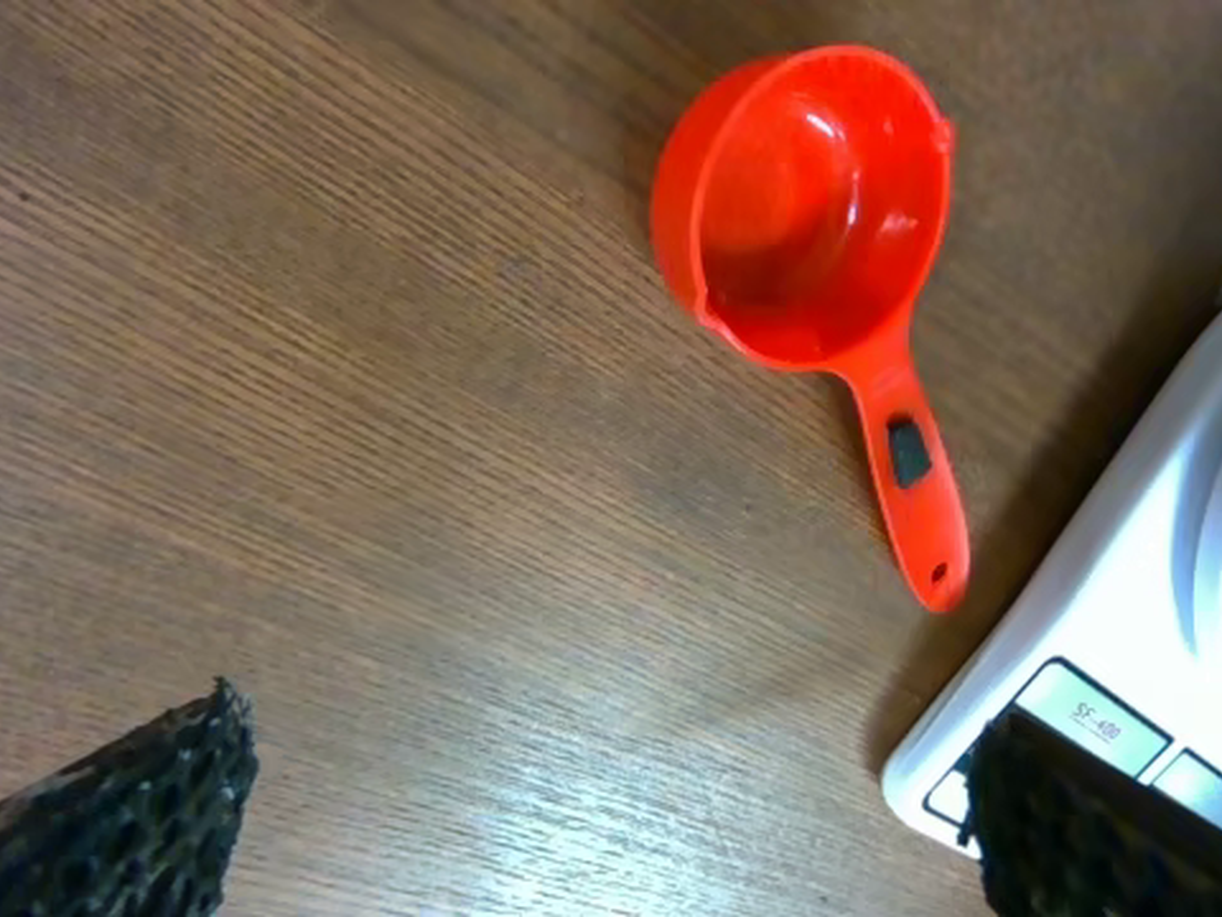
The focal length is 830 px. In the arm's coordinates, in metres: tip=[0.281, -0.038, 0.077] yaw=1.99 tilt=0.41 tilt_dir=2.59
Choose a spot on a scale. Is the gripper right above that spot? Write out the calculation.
Scale: at (1146, 645)
Spot straight below the gripper: (479, 526)
Error right in the picture ≈ 0.179 m
Error up in the picture ≈ -0.045 m
Picture right, in the arm's axes = (cos(yaw), sin(yaw)) = (cos(1.99), sin(1.99)) = (-0.407, 0.913)
Picture up, in the arm's axes = (-sin(yaw), cos(yaw)) = (-0.913, -0.407)
Move = error right * picture right + error up * picture up = 0.179 * (-0.407, 0.913) + (-0.045) * (-0.913, -0.407) = (-0.032, 0.182) m
Target = tip + move = (0.281, -0.038) + (-0.032, 0.182) = (0.249, 0.144) m
Length of the move = sqrt((-0.032)^2 + 0.182^2) = 0.185 m
Lined up (within 0.02 m)? 0.185 >= 0.02, so no
